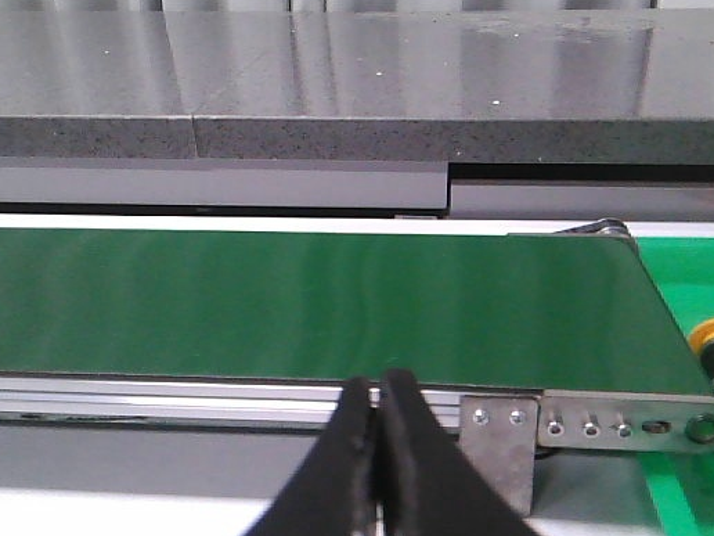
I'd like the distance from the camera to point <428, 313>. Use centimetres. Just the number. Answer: 34.9
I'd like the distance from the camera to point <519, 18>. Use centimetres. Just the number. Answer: 99.8
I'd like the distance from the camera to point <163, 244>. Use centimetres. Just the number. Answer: 42.5
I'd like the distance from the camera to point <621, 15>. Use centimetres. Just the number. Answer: 99.7
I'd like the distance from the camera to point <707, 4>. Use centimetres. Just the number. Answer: 106.4
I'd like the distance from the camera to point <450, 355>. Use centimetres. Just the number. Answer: 31.8
